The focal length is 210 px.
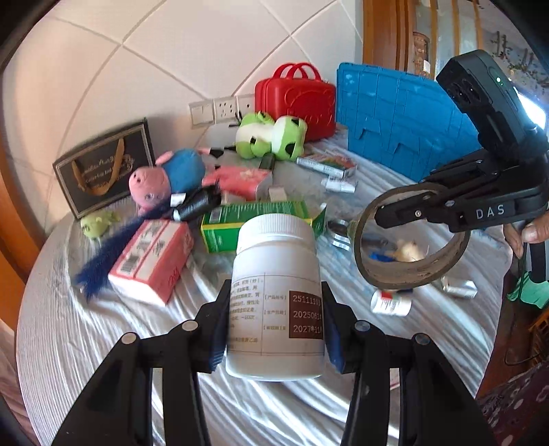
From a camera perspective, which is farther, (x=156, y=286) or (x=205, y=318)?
(x=156, y=286)

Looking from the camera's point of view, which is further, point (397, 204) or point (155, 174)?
point (155, 174)

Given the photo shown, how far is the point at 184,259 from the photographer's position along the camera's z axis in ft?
0.945

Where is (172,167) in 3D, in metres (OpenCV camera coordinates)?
(-0.208, -0.131, 0.383)

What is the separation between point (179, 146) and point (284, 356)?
677 mm

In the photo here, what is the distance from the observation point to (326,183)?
41.8 cm

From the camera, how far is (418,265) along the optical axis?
0.165m

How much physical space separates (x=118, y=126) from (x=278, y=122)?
0.466 m

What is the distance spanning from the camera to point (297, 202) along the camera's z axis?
0.322 metres

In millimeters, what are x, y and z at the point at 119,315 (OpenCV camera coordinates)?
(-215, 117, 219)

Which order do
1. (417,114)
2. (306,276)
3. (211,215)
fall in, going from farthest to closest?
(417,114), (211,215), (306,276)

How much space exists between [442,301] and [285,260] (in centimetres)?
29.4

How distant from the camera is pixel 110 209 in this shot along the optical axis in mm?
416

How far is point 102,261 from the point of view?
24.0 centimetres

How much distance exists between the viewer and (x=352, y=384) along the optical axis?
0.170 m

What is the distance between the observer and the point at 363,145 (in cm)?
54.9

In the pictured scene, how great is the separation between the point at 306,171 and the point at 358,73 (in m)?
0.325
